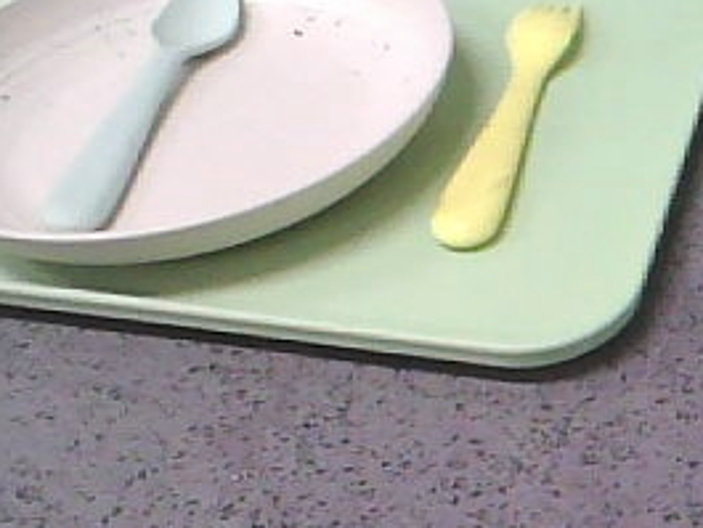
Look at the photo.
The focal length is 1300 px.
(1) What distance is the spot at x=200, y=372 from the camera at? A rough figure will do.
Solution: 15 inches
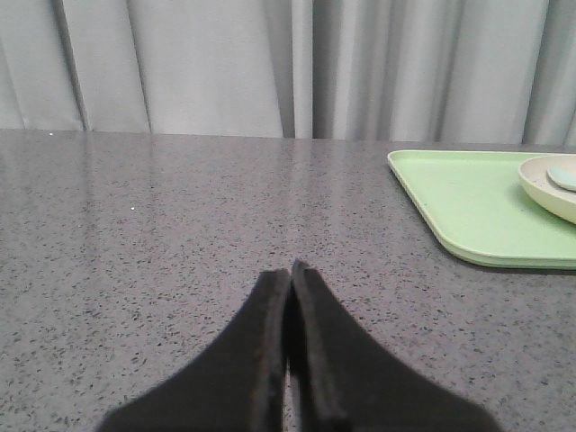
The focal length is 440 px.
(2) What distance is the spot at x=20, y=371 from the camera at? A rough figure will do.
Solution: 8 inches
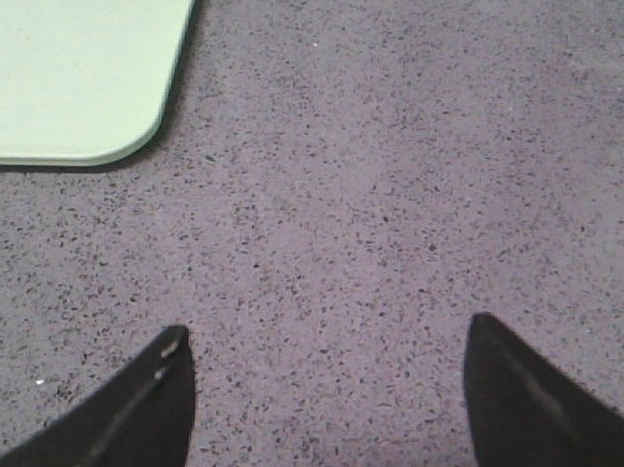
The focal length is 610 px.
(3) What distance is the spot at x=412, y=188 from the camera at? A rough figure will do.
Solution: 12 inches
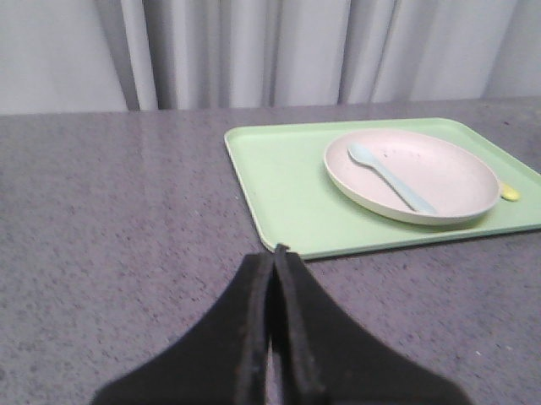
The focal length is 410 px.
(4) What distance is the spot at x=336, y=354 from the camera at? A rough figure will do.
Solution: 3 inches
